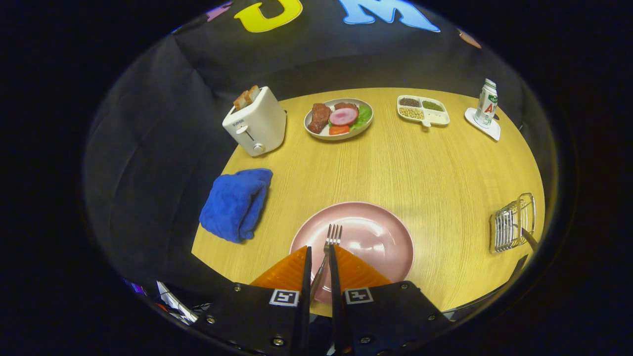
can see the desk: yes
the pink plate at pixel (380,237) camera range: 0.233m
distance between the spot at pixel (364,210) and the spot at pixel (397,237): 0.079m
